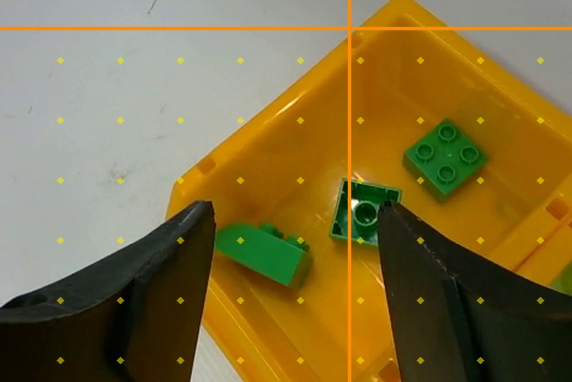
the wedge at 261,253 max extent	1.9 inches
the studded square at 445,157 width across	1.3 inches
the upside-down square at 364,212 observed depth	9.9 inches
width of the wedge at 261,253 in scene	1.0 inches
